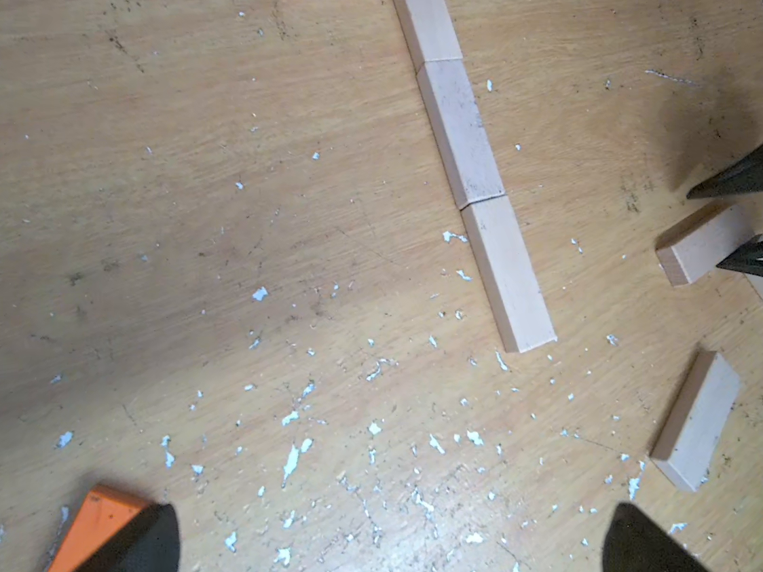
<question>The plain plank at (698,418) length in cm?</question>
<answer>approximately 9.3 cm</answer>
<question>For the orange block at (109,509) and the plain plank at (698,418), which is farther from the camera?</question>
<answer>the plain plank</answer>
